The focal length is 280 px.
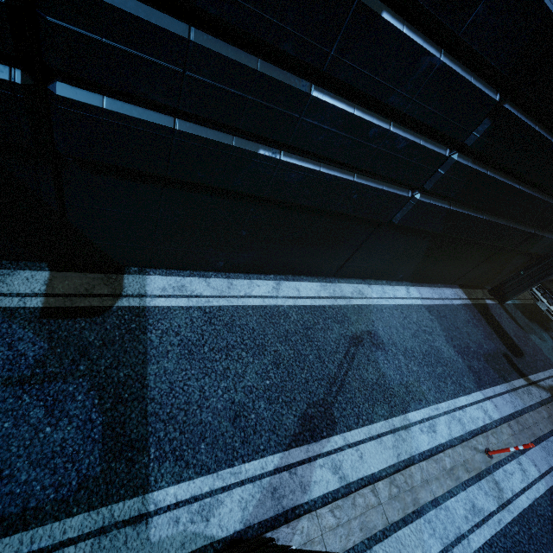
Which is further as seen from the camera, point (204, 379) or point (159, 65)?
point (204, 379)

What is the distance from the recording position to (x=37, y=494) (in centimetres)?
313

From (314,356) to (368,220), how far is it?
10.6 ft

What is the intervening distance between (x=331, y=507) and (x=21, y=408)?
15.0ft

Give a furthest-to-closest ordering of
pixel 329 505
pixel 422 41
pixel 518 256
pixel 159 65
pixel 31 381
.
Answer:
pixel 518 256 > pixel 329 505 > pixel 31 381 > pixel 422 41 > pixel 159 65

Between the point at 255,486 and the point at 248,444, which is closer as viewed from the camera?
the point at 255,486

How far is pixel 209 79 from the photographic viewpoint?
10.2 ft

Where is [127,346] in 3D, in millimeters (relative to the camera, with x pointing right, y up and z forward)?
(-2428, -1133, 4504)

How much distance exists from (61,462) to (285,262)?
5.05 metres

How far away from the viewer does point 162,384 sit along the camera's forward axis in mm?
4371

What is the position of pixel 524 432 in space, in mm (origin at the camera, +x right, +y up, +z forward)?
(6493, -4076, 7227)

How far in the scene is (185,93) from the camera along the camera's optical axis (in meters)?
3.14

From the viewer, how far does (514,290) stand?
442 inches

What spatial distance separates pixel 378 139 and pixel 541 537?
8302 millimetres

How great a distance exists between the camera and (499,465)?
625 centimetres

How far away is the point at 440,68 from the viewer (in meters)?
3.70

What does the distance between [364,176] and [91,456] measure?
585 centimetres

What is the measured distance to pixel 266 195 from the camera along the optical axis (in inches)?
182

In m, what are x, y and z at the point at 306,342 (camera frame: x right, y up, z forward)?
(0.66, -1.45, 6.08)

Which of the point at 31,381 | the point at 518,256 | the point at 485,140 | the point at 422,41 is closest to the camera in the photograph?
the point at 422,41

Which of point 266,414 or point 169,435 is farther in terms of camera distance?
point 266,414

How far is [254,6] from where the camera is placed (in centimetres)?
271

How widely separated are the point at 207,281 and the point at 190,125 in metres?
3.24
